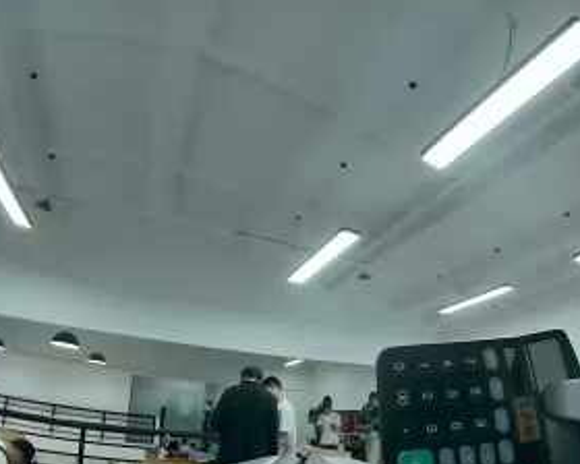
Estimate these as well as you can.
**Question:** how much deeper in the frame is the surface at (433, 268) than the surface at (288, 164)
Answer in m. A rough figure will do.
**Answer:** 1.2 m

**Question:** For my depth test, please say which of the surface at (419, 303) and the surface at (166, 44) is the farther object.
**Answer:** the surface at (419, 303)

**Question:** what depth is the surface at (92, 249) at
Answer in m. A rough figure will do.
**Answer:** 3.9 m

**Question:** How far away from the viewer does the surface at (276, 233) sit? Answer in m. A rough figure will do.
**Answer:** 4.2 m

